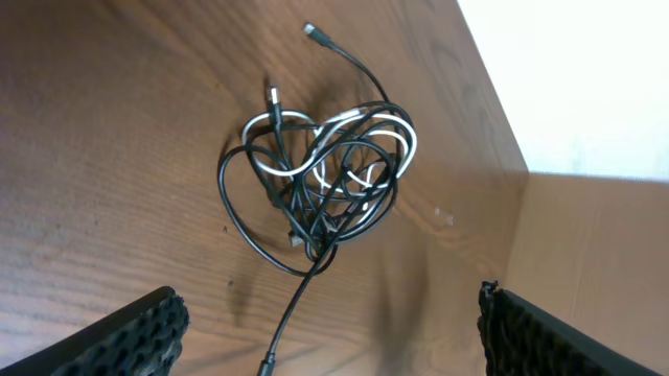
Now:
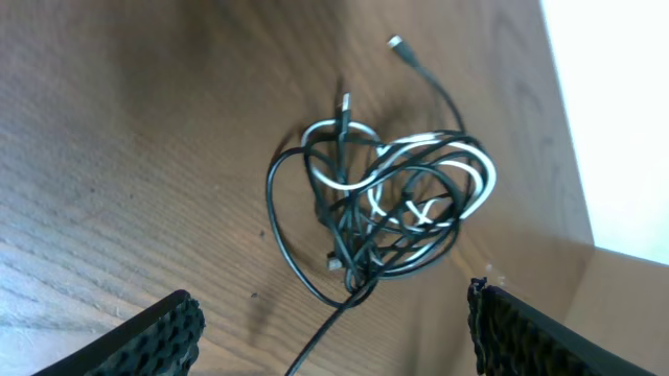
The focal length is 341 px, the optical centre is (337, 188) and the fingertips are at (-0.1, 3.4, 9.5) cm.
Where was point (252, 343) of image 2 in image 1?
[238, 324]
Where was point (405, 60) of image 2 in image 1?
[321, 43]
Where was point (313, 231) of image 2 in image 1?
[271, 215]
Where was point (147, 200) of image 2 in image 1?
[112, 222]
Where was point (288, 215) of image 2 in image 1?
[245, 206]
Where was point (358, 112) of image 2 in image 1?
[288, 101]
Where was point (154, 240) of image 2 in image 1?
[127, 257]
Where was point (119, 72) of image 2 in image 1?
[54, 113]
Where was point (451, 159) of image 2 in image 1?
[378, 129]
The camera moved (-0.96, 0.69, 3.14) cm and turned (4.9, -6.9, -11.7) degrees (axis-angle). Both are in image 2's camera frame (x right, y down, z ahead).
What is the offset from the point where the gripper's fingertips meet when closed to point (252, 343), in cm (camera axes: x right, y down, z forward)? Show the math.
Same point in image 1: (238, 324)
Lens distortion: small
Without the rotation = (238, 324) rotated by (-4.9, 6.9, 11.7) degrees = (250, 335)
Parallax in y = 335 - 343 = -8 px, too small to triangulate
Depth by eye ~ 25.9 cm
Right of the camera = (x - centre x) * depth / focal length = (252 - 337) * 25.9 / 341 = -6.5 cm
Down from the camera = (y - centre y) * depth / focal length = (343 - 188) * 25.9 / 341 = 11.8 cm
From the fingertips = (right, down, depth) - fingertips = (-6.5, 11.8, 25.9) - (-0.1, 3.4, 9.5) = (-6.4, 8.4, 16.4) cm
Would closing now pinch that exact spot? no
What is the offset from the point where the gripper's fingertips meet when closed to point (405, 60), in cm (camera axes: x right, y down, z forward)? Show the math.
Same point in image 1: (321, 43)
Lens distortion: small
Without the rotation = (321, 43) rotated by (-4.9, 6.9, 11.7) degrees = (388, 79)
Parallax in y = 79 - 60 = 19 px
Pixels from centre = 79 - 188 = -109 px
Depth = (focal length * move down - pixels from centre * move ahead) / parallax = (341 * 0.69 - (-109) * 3.14) / 19 = (235.29 - (-342.26)) / 19 = 577.55 / 19 = 30.4 cm
Right of the camera = (x - centre x) * depth / focal length = (405 - 337) * 30.4 / 341 = 6.1 cm
Down from the camera = (y - centre y) * depth / focal length = (60 - 188) * 30.4 / 341 = -11.4 cm
From the fingertips = (right, down, depth) - fingertips = (6.1, -11.4, 30.4) - (-0.1, 3.4, 9.5) = (6.2, -14.8, 20.9) cm
Would closing now pinch that exact spot? no
